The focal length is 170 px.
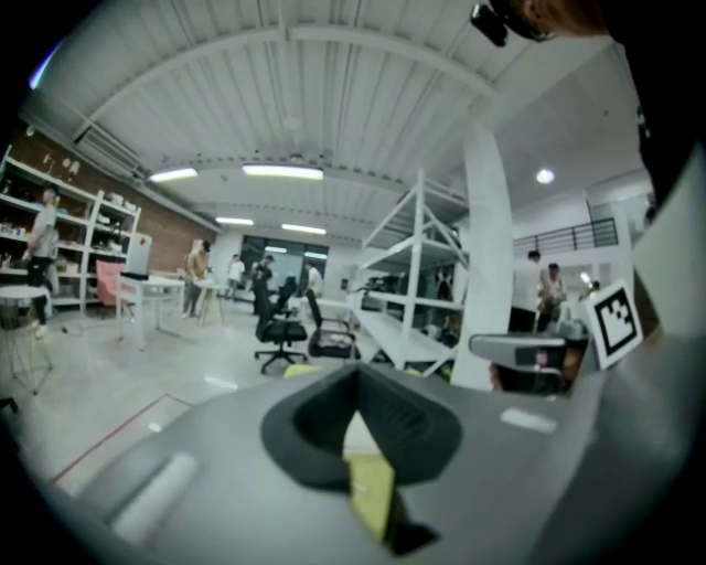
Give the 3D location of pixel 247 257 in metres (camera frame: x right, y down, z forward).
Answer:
(-3.230, -0.785, 4.437)

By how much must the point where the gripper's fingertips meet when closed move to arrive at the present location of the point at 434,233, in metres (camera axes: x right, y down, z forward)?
(0.607, -0.447, 1.083)

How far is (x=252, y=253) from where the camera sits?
14.624 feet

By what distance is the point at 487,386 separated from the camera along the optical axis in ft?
2.532

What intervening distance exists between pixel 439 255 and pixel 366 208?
8.860 feet

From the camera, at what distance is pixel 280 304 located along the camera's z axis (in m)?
3.037

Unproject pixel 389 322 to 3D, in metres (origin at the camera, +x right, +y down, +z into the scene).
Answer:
(0.479, 0.540, 2.226)

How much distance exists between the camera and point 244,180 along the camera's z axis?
105.15 inches

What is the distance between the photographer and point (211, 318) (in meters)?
2.764

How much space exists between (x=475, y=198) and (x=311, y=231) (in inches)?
162.45

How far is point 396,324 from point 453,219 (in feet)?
4.769

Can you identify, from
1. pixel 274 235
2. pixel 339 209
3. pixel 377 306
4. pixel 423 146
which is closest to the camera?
pixel 423 146

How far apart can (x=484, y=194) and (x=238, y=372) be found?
2.723 meters

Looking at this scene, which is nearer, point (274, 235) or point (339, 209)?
point (339, 209)

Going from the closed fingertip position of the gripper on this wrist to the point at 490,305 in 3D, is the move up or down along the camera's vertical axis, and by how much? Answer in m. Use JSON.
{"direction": "down", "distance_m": 0.081}

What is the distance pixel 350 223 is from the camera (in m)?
4.397

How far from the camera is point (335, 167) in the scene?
7.480ft

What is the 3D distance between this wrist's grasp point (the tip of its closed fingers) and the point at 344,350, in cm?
153.5

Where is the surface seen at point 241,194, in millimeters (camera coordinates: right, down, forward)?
(-2741, -2141, 3235)

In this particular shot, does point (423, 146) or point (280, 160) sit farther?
point (280, 160)

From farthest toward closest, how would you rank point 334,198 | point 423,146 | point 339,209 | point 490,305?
1. point 339,209
2. point 334,198
3. point 423,146
4. point 490,305

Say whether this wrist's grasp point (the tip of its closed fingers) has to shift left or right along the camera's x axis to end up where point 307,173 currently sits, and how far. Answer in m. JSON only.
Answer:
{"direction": "left", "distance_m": 0.665}

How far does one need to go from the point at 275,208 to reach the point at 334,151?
2780 millimetres

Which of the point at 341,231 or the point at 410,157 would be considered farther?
the point at 341,231

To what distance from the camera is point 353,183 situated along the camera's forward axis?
2.364 m

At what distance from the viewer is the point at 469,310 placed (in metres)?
1.014

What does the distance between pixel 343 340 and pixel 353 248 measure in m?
3.886
